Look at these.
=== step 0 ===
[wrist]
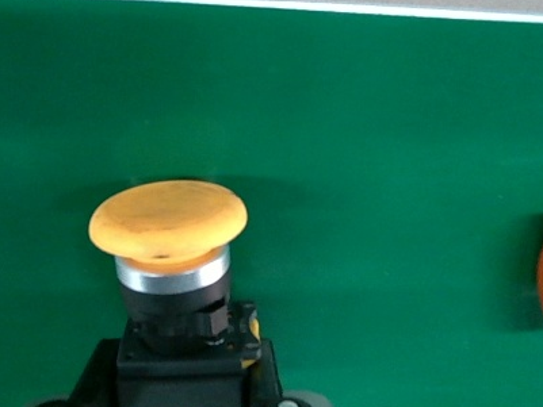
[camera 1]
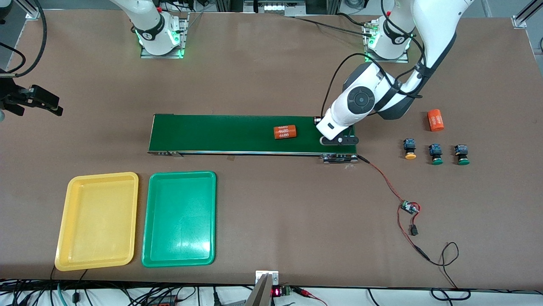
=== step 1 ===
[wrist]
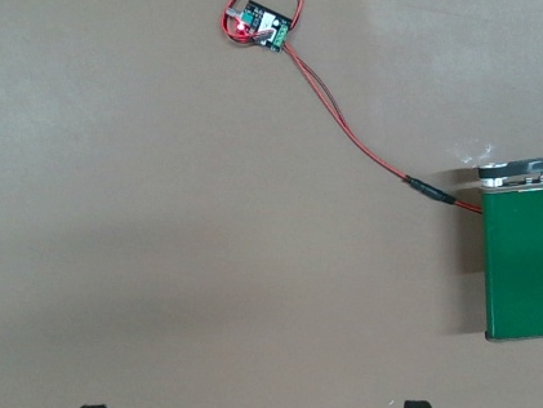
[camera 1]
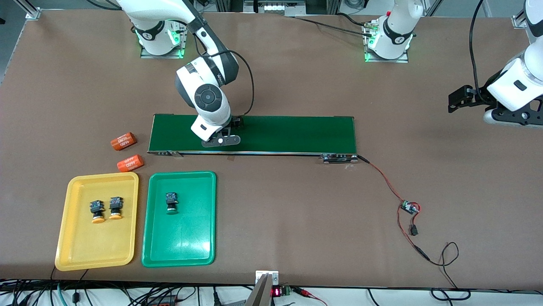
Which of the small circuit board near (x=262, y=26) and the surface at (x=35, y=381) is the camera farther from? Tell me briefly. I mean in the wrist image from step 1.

Probably the surface at (x=35, y=381).

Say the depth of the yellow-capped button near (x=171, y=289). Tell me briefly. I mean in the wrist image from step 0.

Estimated at 0.128 m.

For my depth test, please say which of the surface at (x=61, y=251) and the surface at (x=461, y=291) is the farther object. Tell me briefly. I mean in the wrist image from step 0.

The surface at (x=461, y=291) sits farther back.

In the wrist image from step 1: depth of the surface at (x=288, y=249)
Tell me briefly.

Close to 0.557 m.

